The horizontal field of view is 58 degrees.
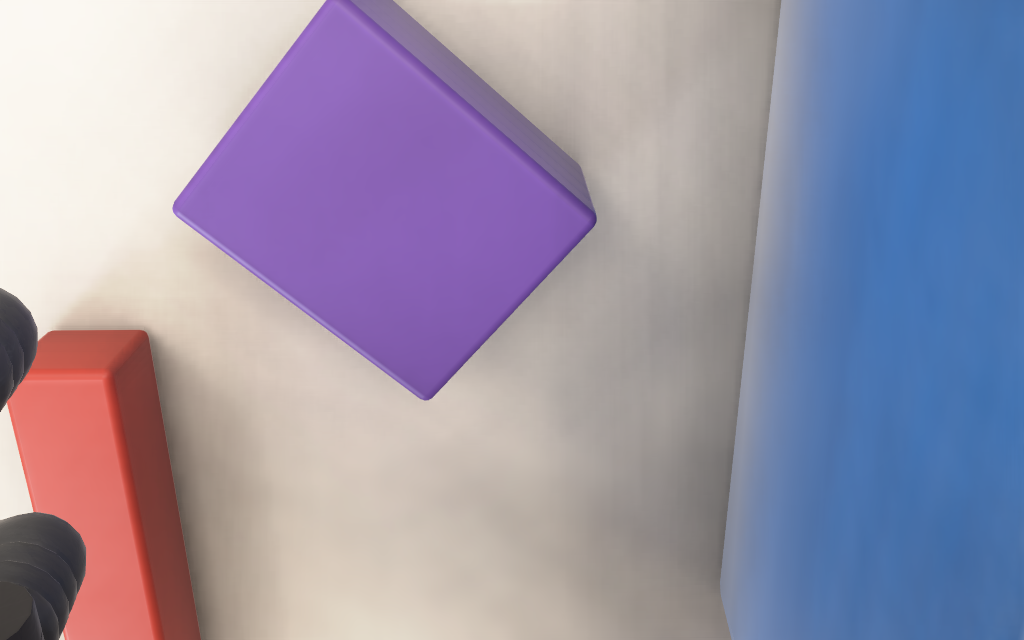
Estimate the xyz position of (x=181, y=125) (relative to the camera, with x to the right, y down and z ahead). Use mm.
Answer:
(-71, -42, 199)

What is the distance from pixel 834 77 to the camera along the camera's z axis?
0.149 meters

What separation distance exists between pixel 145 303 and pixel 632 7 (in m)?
0.128

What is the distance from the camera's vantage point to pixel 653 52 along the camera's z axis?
0.193 metres

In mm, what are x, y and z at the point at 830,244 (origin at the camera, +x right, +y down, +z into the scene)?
(52, -12, 151)

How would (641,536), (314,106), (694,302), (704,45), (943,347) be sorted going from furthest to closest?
1. (641,536)
2. (694,302)
3. (704,45)
4. (314,106)
5. (943,347)

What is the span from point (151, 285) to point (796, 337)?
14.2 cm

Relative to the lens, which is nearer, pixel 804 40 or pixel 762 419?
pixel 804 40

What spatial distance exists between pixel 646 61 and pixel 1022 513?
12.9 centimetres

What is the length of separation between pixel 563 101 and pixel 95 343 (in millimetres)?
117

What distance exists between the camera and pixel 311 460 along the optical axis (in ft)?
0.758

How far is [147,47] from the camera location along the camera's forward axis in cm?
19.2

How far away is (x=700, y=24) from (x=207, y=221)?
106 millimetres

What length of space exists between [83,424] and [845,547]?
0.509 feet

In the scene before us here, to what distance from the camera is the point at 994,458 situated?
9.5cm

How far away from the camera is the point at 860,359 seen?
0.445ft

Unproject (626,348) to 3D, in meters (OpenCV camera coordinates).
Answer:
(0.027, 0.007, 0.220)

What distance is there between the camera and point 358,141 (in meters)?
0.160

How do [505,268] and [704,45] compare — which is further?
[704,45]

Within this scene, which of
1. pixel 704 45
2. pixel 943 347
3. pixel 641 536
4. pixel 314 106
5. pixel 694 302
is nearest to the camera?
pixel 943 347

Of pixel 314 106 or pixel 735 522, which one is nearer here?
pixel 314 106

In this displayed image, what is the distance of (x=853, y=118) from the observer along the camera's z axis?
140 millimetres

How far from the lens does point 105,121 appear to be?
198mm
